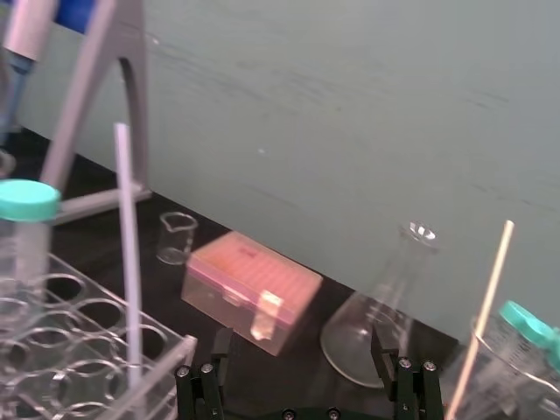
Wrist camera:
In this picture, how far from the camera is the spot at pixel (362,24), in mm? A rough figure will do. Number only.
610
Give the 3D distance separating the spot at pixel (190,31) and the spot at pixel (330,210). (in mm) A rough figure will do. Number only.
489
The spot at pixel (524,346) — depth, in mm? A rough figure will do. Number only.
273
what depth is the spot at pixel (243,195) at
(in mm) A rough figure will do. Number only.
797
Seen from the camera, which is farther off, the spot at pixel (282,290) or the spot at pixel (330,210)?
spot at pixel (330,210)
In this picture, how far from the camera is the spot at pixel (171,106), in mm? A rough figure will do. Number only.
804
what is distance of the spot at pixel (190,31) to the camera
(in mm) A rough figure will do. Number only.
736
